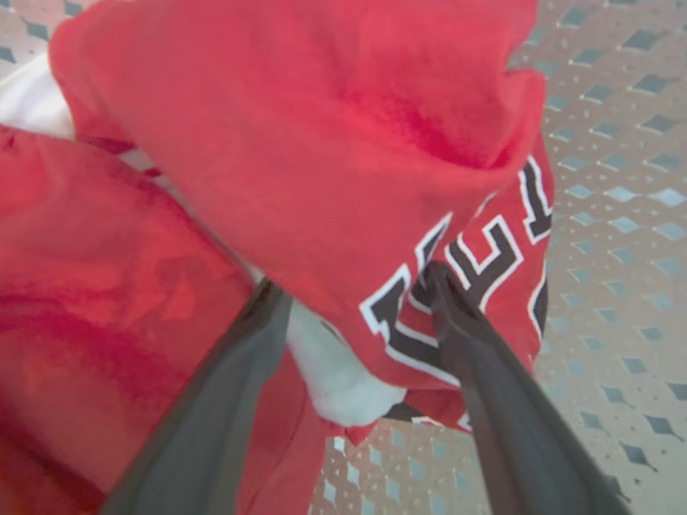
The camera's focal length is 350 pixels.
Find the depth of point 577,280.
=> Its depth is about 12.5 centimetres.
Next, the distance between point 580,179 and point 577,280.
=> Around 3.9 centimetres.
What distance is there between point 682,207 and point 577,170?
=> Around 3.3 centimetres, point to point.
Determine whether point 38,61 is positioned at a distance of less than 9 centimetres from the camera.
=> no
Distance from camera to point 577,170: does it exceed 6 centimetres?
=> yes
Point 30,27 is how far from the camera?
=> Roughly 10.6 centimetres from the viewpoint.
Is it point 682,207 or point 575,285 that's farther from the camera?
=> Probably point 575,285.
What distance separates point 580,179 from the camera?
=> Around 11.4 centimetres.
